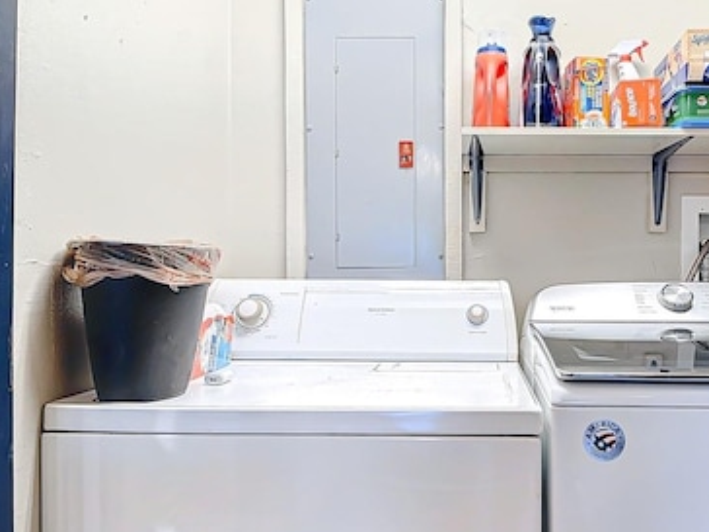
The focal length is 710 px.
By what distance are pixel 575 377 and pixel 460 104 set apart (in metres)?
1.13

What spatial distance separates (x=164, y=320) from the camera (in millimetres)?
1262

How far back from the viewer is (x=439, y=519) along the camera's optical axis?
3.66 feet

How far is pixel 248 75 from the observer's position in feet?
7.06

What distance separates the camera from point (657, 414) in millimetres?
1056

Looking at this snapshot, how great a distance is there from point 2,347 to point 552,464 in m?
0.85

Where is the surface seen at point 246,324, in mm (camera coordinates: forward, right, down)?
(1773, -254, 141)

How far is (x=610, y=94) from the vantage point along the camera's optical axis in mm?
1725

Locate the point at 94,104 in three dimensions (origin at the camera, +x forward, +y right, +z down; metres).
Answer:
(1.40, -0.48, -0.30)

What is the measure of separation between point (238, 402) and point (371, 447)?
0.25m

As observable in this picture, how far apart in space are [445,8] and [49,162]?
1.23 m

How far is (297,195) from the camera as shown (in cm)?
211

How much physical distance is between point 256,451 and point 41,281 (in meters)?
0.45

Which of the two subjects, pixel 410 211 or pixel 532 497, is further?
pixel 410 211

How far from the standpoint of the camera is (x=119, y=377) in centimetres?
125

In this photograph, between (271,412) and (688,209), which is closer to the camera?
(271,412)

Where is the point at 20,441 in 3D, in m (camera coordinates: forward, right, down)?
(1.18, -0.51, 0.27)

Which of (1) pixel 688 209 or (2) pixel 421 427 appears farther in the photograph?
(1) pixel 688 209

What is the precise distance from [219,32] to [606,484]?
161 cm

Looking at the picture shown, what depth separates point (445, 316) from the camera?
1.73m

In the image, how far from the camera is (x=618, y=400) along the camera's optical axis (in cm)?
107
